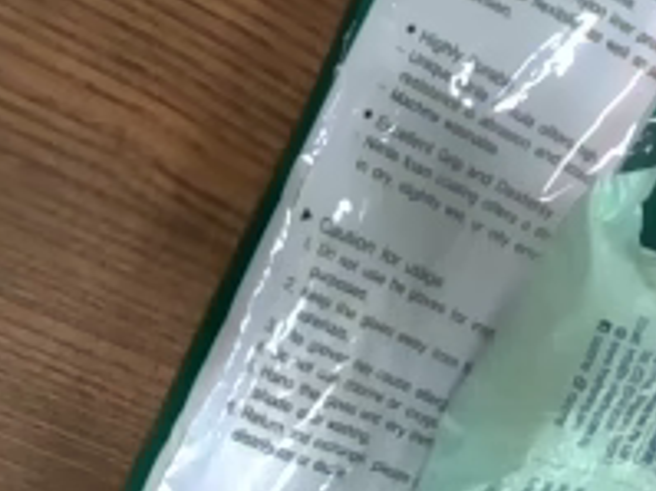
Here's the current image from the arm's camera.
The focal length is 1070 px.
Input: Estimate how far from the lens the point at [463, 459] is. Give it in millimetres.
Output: Roughly 167 millimetres
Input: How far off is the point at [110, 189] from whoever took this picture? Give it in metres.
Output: Roughly 0.177 metres
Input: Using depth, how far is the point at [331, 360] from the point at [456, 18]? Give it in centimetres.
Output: Roughly 6.2 centimetres
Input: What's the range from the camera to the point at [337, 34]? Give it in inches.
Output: Roughly 7.1 inches
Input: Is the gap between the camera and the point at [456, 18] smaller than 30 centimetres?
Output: Yes
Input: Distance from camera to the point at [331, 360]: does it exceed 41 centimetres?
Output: No
